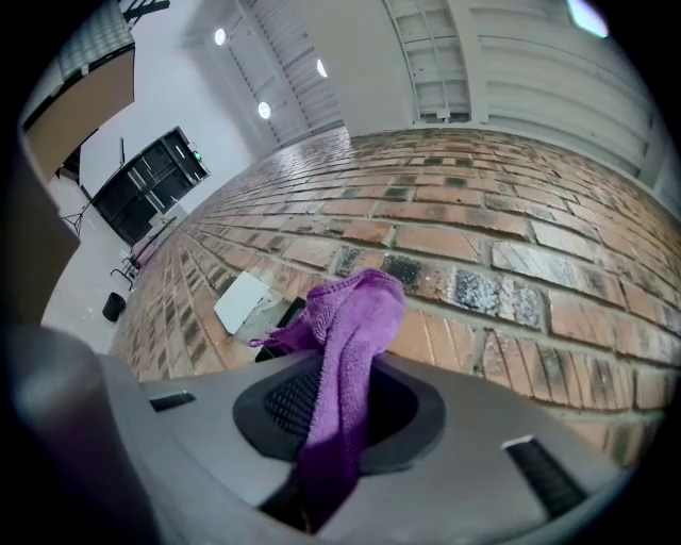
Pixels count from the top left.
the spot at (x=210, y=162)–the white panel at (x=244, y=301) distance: 6.158 m
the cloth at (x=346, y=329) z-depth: 0.096 m
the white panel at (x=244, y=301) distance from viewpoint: 0.223 m
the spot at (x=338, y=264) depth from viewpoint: 0.213 m
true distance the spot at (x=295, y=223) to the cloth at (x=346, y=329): 0.297 m
